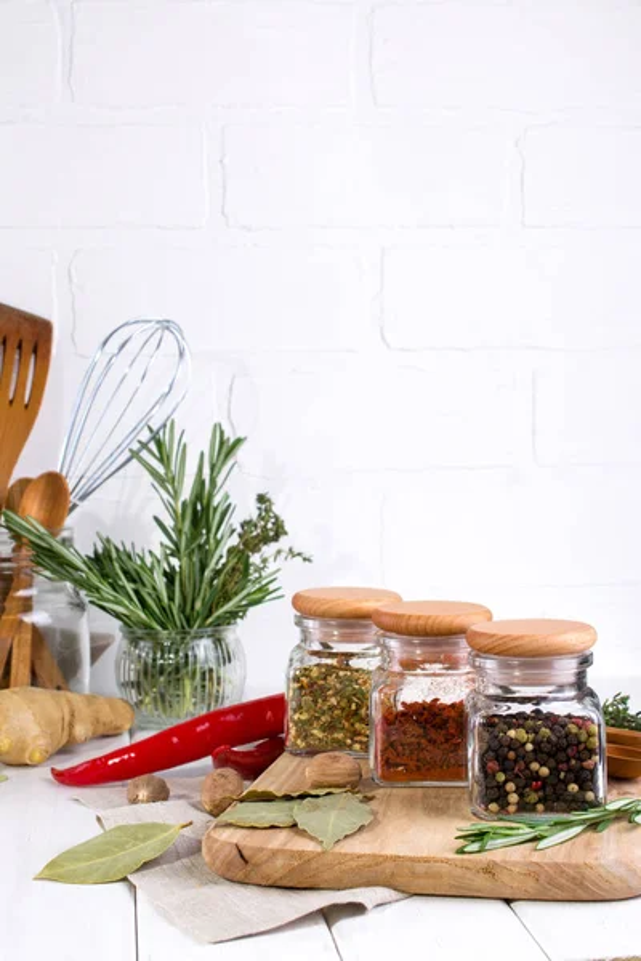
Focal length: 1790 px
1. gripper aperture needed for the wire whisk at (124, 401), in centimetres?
6.2 cm
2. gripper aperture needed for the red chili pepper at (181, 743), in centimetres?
2.2 cm
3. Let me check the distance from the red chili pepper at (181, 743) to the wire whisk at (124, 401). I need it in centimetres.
30.0 cm
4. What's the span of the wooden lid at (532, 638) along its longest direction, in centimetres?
5.8 cm
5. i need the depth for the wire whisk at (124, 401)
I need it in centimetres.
119.0 cm
